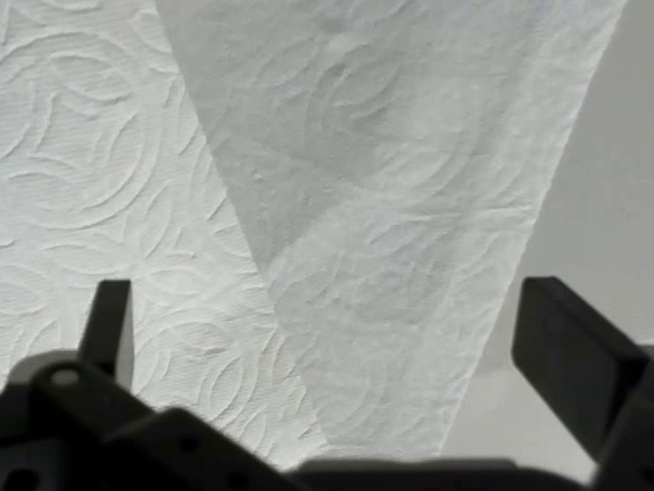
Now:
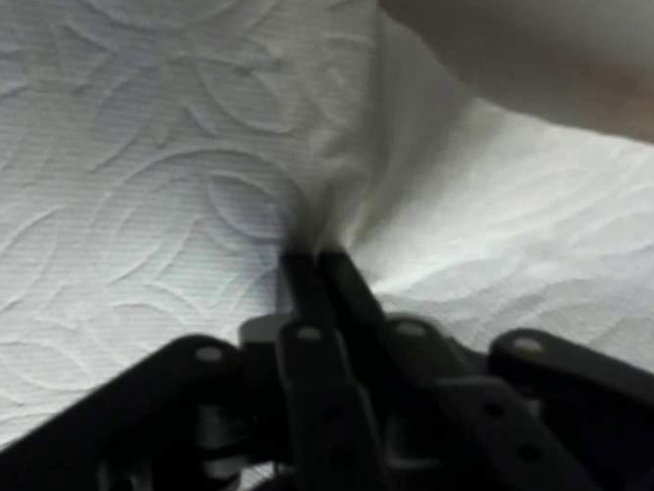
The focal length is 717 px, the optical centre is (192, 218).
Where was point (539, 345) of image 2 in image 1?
on the gripper
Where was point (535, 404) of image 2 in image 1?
on the gripper
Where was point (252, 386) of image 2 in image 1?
on the gripper
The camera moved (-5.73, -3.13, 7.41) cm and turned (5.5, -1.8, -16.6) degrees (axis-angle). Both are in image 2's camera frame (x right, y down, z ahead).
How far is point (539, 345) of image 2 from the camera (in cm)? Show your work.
In image 1: it moves with the camera, so can't triangulate
Depth ≈ 12.0 cm
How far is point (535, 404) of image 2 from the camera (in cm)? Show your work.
In image 1: it moves with the camera, so can't triangulate
Depth ≈ 11.5 cm
